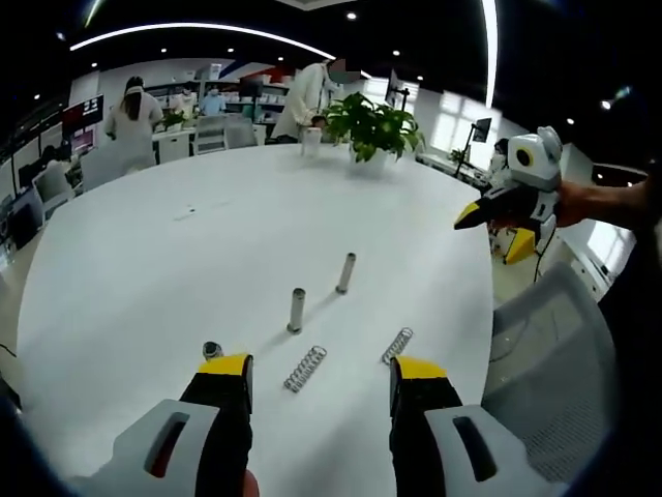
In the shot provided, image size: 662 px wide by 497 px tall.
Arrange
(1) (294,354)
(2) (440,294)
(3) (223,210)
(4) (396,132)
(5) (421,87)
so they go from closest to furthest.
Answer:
(1) (294,354) < (2) (440,294) < (3) (223,210) < (4) (396,132) < (5) (421,87)

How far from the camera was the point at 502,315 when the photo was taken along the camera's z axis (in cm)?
27.6

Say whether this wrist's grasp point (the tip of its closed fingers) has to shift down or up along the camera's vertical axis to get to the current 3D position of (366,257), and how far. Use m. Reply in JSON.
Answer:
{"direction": "up", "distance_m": 0.060}

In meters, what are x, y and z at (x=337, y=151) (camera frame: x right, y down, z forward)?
(0.073, -0.642, 1.206)

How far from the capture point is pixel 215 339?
0.638 feet

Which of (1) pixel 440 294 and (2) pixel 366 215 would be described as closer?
(1) pixel 440 294

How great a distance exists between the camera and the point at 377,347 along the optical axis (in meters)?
0.22

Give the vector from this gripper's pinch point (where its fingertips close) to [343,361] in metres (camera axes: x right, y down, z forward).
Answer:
(0.015, 0.045, 0.087)

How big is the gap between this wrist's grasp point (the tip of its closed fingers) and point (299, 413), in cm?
8.7

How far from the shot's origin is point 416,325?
0.830 feet

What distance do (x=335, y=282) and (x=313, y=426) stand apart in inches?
7.40

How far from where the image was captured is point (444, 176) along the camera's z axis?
1.43 meters

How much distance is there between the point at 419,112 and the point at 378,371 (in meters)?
5.88

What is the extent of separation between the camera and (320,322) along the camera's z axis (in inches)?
9.40

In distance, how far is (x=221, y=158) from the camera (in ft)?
2.55

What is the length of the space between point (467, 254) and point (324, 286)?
0.37m

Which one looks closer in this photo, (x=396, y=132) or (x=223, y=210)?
(x=223, y=210)

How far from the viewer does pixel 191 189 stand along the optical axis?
48.3cm

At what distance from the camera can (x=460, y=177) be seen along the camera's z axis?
8.211 feet

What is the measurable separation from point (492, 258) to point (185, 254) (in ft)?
10.43

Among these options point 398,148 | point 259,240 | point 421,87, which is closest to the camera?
point 259,240

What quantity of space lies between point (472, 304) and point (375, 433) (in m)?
0.26

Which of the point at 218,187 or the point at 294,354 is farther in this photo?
the point at 218,187

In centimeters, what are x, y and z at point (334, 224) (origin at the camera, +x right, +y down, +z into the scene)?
(1.8, -6.8, 43.3)

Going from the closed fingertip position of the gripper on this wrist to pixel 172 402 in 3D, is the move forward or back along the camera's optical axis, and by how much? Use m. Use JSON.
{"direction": "back", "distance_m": 0.066}

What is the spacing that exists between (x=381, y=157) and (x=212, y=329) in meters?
0.79

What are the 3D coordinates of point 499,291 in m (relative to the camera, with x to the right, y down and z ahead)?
(1.814, 0.344, 1.741)
